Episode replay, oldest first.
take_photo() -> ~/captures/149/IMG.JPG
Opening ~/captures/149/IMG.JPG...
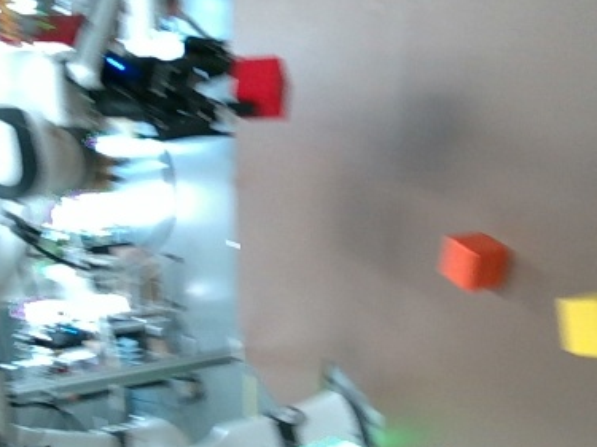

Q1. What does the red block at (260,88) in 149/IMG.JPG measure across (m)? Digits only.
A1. 0.056

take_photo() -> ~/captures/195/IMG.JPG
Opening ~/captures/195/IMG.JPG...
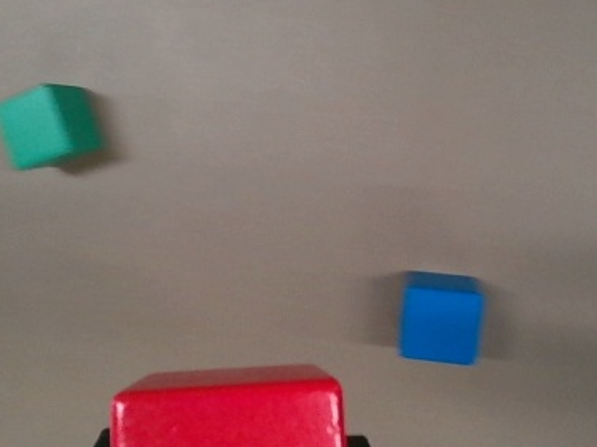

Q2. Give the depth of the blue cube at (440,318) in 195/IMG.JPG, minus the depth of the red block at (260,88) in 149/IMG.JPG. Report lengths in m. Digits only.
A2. -0.235

